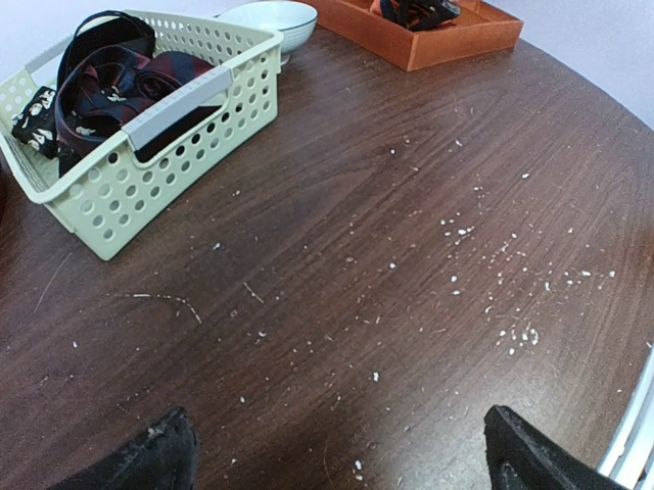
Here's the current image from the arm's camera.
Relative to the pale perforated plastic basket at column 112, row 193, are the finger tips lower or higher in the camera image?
Lower

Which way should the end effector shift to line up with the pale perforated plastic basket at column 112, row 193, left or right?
Left

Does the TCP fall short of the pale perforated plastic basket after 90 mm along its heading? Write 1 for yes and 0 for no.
1

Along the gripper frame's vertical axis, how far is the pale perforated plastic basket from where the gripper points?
Up: 46 mm

